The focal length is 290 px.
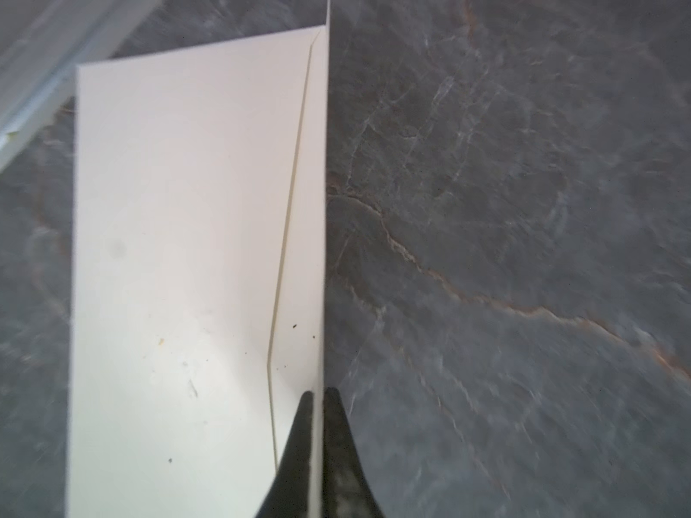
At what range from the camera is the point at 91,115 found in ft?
0.369

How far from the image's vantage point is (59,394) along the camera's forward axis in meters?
0.120

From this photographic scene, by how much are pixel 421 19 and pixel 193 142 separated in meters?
0.108

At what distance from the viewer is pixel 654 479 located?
0.470 ft

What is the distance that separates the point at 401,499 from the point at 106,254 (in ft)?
0.536

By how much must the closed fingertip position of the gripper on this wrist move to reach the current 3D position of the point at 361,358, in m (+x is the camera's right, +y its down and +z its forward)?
(0.016, -0.006, 0.034)

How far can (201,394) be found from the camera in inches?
4.81

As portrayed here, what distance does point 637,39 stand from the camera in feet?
0.427

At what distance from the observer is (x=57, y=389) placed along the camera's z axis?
12.0 centimetres

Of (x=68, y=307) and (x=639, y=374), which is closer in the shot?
(x=68, y=307)

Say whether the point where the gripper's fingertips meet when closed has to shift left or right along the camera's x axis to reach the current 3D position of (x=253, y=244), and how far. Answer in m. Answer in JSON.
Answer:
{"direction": "left", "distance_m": 0.029}

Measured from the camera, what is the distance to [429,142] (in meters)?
0.126

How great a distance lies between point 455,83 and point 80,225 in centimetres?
17.2

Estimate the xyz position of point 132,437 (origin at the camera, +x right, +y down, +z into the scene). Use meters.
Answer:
(-0.094, 0.073, 0.122)

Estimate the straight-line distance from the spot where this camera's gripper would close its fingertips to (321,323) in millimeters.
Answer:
36

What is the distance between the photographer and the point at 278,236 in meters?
0.119

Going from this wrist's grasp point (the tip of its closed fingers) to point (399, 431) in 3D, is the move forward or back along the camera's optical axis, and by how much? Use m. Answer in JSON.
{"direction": "forward", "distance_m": 0.037}

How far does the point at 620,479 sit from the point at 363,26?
215mm

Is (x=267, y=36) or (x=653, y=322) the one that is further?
(x=653, y=322)

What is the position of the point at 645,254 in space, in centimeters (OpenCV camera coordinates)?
(12.8, -0.2, 13.6)

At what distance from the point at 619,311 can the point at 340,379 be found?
12.4 cm

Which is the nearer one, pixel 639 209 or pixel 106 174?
pixel 106 174

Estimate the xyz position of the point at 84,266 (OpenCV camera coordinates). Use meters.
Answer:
(-0.114, 0.003, 0.117)

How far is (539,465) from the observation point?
13.9 centimetres

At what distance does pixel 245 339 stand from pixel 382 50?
12.9 cm
